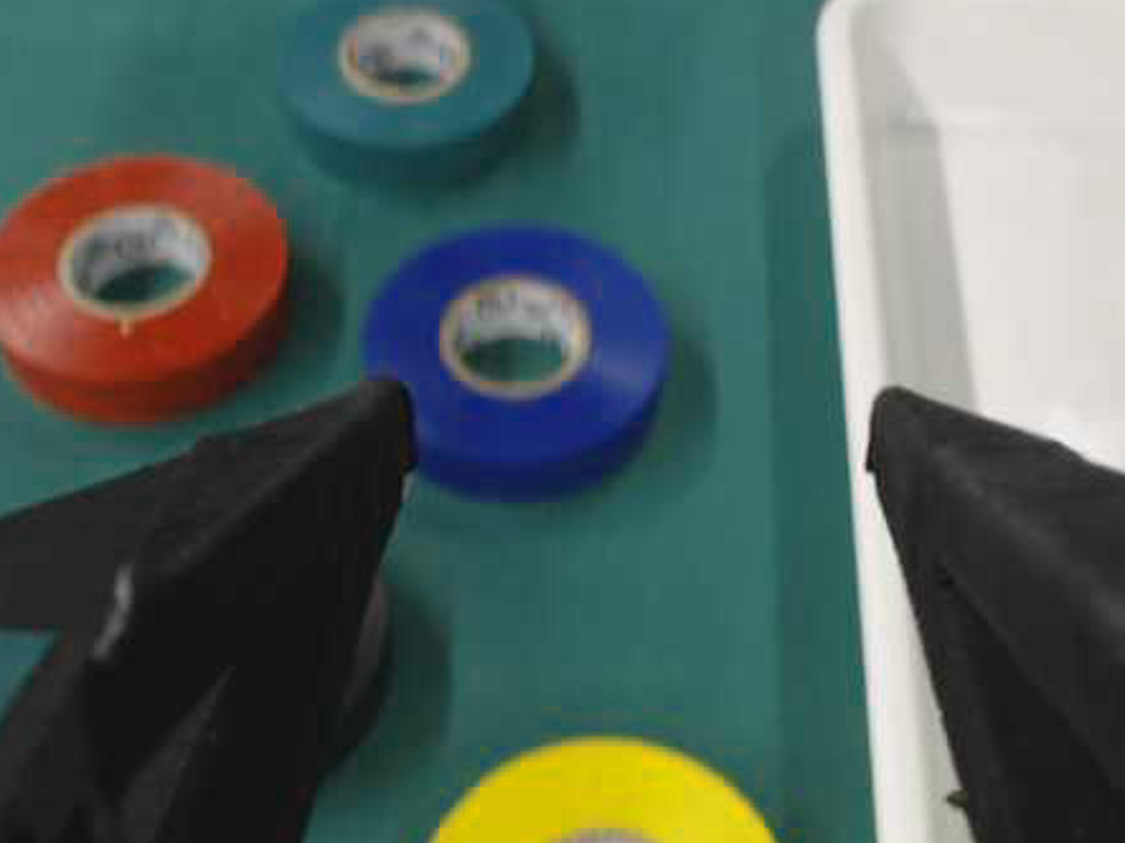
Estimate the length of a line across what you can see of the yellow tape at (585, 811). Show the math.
True size ~ 6.1 cm
Opposite edges: (451, 814), (758, 816)
Size in pixels = sqrt((758 - 451)**2 + (816 - 814)**2) = 307 px
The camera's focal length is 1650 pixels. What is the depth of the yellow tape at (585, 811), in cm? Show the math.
Depth = focal length * true size / size in pixels = 1650 * 6.1 / 307 = 32.8 cm
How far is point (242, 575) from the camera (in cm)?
10.9
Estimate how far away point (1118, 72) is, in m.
0.475
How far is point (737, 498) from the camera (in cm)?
39.9
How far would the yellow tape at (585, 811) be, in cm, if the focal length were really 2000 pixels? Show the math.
Depth = focal length * true size / size in pixels = 2000 * 6.1 / 307 = 39.7 cm
